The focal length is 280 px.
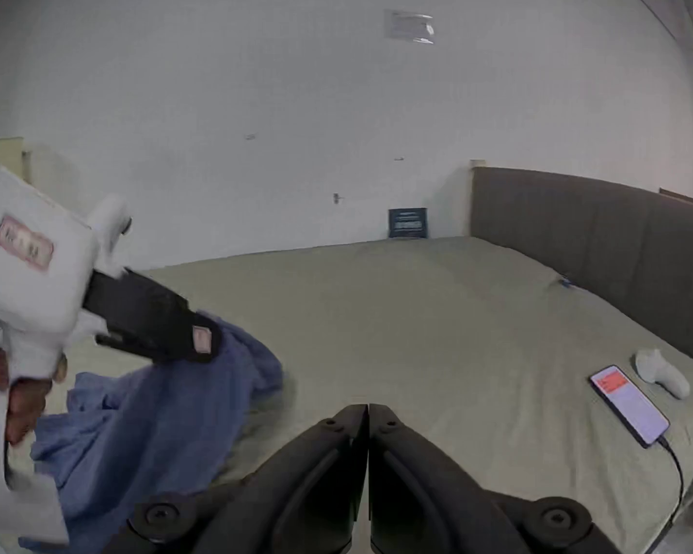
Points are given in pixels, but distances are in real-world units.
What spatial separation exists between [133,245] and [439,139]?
1.442 m

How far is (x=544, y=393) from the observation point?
1.007 ft

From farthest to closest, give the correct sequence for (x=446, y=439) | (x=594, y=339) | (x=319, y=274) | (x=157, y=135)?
(x=157, y=135)
(x=319, y=274)
(x=594, y=339)
(x=446, y=439)

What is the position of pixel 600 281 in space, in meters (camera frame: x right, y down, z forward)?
(0.603, 0.005, 0.471)

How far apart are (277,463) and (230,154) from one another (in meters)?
1.145

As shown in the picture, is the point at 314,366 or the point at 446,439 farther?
the point at 314,366

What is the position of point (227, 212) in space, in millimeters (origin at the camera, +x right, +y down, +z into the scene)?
(-488, -266, 1050)

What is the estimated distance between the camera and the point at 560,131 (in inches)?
42.68

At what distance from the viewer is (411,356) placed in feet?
1.400

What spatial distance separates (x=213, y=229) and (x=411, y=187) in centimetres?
85.6

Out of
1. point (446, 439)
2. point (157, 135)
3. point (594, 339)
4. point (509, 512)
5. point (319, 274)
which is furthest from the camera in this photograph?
point (157, 135)

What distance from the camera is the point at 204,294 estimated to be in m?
0.704

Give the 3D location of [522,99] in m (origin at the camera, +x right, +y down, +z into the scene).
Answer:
(0.861, -0.911, 1.012)

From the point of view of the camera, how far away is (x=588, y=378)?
1.001ft

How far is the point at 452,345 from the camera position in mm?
438

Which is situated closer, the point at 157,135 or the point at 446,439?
the point at 446,439

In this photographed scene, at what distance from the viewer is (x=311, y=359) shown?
1.432 ft

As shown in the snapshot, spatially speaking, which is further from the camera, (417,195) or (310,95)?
(417,195)

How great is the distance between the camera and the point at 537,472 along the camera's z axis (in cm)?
20.6

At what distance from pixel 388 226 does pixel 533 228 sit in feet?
1.990

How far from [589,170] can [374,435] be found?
1.987 metres

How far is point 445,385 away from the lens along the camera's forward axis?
1.180 ft

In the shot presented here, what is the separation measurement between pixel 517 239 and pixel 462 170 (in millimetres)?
487
